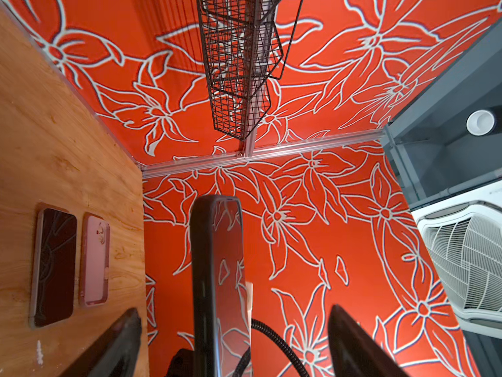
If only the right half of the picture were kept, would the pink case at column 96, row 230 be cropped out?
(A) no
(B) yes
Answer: (B) yes
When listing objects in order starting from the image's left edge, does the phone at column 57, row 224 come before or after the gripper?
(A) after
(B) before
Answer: (B) before
